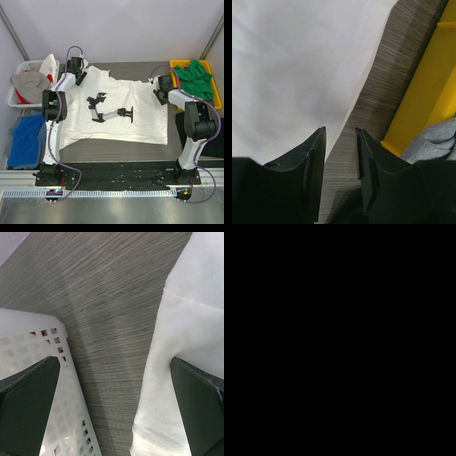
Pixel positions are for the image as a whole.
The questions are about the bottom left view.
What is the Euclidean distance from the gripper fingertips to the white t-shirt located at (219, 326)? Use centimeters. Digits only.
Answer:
7.6
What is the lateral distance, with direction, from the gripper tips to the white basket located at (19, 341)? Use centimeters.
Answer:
8.1 to the left
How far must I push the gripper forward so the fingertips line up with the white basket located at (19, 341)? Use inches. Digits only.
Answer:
0.9
